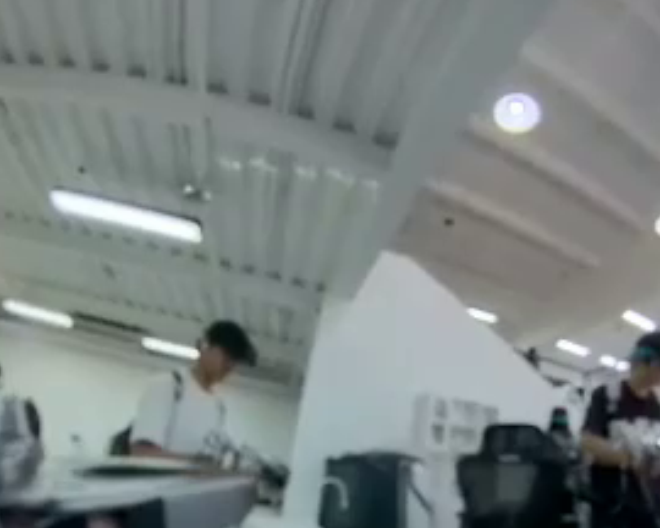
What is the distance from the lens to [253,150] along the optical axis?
96.84 inches

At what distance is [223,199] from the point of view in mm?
2940

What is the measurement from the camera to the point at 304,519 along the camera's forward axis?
243.0 centimetres

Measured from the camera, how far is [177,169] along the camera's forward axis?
107.84 inches

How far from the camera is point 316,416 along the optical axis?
2.92m

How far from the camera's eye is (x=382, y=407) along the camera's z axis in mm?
3697

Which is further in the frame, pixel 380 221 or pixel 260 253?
pixel 260 253

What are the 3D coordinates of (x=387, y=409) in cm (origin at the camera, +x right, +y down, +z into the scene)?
(56.6, 153.3, 368.2)

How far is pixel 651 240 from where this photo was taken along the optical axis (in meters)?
5.74

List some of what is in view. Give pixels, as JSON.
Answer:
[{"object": "hall", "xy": [646, 446]}]

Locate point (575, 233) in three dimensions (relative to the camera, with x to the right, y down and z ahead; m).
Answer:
(4.973, -0.909, 6.678)

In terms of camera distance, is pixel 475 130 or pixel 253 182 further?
pixel 475 130

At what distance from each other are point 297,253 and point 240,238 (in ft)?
1.62

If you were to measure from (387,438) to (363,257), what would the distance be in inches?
78.61

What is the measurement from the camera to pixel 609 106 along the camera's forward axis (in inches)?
176.21

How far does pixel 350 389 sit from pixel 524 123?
374.1 centimetres

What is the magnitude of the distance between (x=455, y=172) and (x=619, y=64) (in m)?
3.18

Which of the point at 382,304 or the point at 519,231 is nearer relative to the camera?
the point at 382,304
